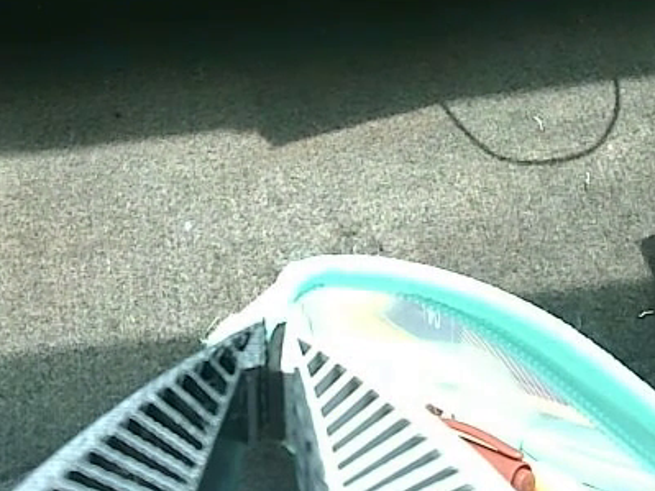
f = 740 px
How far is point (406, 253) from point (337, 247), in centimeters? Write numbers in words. Three centimetres.
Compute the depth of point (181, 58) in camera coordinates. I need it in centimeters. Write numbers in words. Thirty-one centimetres.
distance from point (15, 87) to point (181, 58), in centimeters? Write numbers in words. Seven centimetres.
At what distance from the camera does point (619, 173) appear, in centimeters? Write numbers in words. Thirty centimetres.
